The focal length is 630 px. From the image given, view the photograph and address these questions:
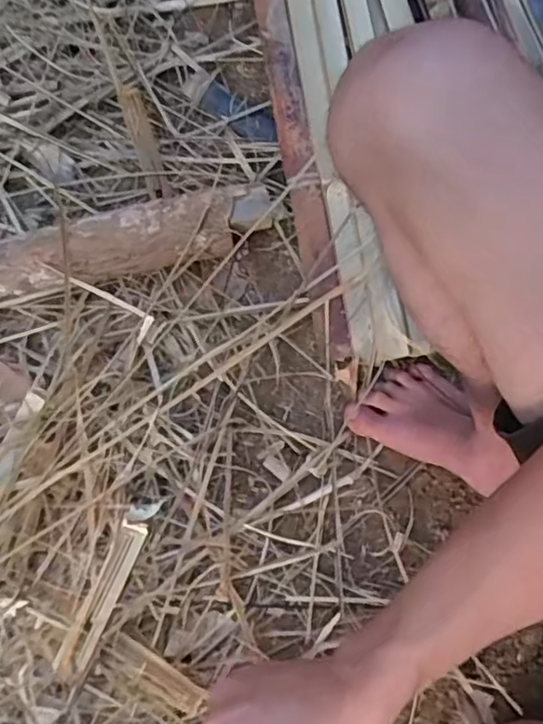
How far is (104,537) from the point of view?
2.162 feet

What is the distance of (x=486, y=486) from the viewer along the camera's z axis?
1.975 ft

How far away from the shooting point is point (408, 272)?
39.9cm

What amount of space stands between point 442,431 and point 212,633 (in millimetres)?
299

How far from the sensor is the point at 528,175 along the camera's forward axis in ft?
1.055

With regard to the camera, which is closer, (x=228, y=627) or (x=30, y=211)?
(x=228, y=627)

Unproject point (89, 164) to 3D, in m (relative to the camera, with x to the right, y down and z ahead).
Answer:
(-0.221, -0.244, 0.789)

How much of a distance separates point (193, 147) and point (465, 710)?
681mm

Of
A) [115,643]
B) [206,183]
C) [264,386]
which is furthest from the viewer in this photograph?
[206,183]

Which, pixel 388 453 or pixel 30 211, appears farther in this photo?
pixel 30 211

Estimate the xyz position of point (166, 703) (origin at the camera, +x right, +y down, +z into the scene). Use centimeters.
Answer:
(-9.2, 30.7, 61.9)

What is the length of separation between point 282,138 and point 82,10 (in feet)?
1.104

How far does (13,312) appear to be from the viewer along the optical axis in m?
0.759

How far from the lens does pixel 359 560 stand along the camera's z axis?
66.3cm

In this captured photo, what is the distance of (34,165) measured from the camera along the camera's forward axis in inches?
30.97

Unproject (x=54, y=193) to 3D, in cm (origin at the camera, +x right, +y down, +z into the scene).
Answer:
(-25.8, -20.4, 78.1)

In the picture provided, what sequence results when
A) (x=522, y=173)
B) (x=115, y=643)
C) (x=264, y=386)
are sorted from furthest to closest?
(x=264, y=386), (x=115, y=643), (x=522, y=173)

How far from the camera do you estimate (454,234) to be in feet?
1.135

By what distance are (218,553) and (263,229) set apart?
367 millimetres

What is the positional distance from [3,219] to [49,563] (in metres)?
0.400

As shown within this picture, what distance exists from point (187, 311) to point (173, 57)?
35.3 centimetres

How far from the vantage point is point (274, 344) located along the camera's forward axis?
0.713 meters
